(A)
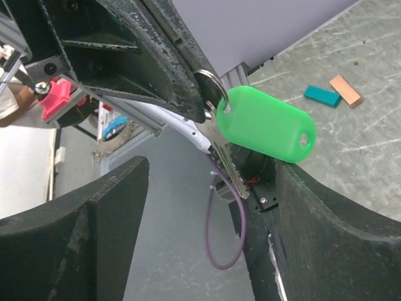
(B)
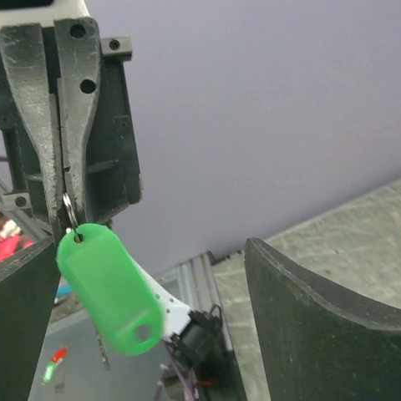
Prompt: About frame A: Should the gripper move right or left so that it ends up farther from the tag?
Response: Left

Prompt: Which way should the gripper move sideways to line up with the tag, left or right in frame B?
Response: Left

